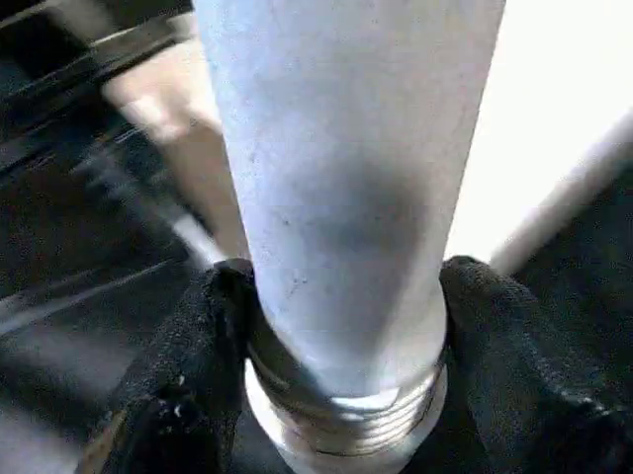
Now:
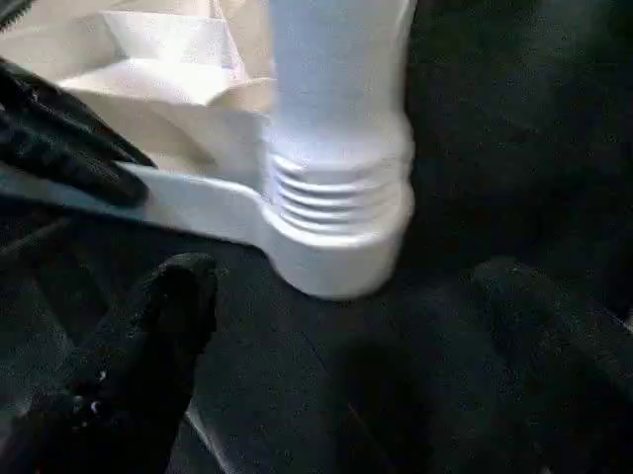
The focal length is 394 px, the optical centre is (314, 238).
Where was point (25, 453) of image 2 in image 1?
on the gripper
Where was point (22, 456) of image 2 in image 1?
on the gripper
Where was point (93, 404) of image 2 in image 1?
on the gripper
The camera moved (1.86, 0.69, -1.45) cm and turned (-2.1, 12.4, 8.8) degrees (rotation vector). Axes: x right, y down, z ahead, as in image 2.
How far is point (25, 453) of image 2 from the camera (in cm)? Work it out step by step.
Match in image 1: it moves with the camera, so can't triangulate
Estimated depth ≈ 4.8 cm
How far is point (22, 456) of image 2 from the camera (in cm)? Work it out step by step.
Match in image 1: it moves with the camera, so can't triangulate
Estimated depth ≈ 4.8 cm
